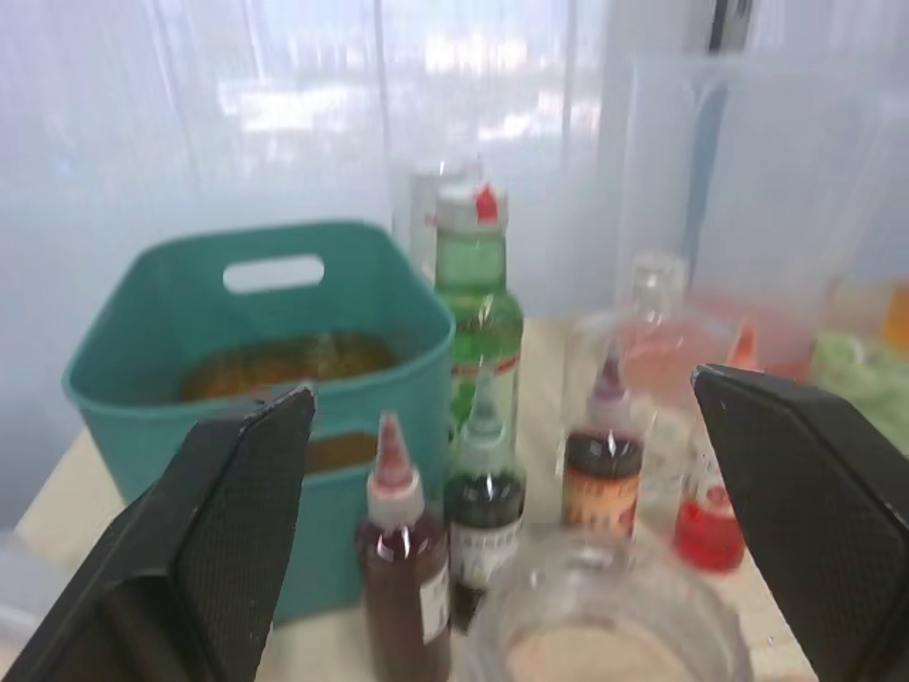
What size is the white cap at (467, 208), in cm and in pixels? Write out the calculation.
True size ≈ 3.8 cm
Edge pixels: (436, 208), (506, 208)
Size in the image = 506 - 436 = 70 px
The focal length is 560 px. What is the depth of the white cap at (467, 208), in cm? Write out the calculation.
Distance = focal length · true size / size in the image = 560 · 3.8 / 70 = 30.4 cm
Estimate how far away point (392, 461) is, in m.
0.210
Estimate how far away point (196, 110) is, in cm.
59.6
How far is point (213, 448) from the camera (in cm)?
6.9
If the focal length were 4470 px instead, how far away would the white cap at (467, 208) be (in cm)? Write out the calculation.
Distance = focal length · true size / size in the image = 4470 · 3.8 / 70 = 242.7 cm
